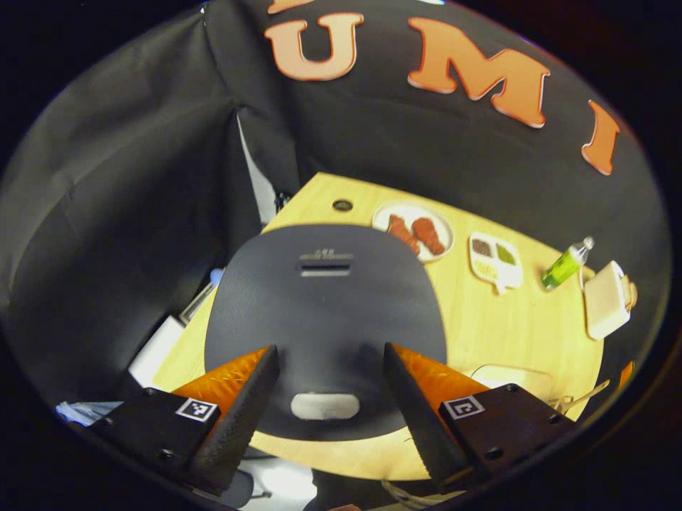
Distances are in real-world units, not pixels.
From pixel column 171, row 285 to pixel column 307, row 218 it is 71.0cm.
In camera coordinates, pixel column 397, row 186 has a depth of 71.9cm.
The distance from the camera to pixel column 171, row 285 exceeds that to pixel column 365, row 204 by 12.9cm.
